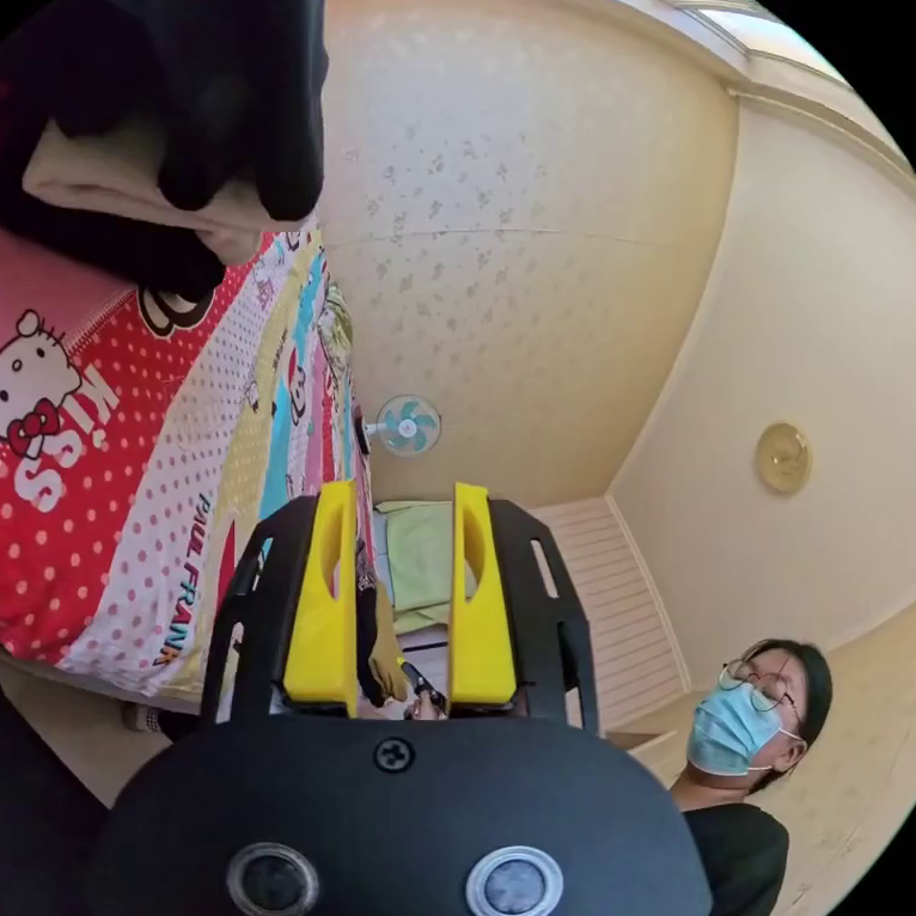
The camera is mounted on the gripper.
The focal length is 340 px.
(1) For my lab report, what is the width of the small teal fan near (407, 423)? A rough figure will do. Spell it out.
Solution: Forty-one centimetres
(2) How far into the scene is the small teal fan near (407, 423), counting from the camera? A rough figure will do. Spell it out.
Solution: Two hundred seven centimetres
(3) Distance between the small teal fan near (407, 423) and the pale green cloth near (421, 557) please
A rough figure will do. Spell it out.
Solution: One hundred twenty-seven centimetres
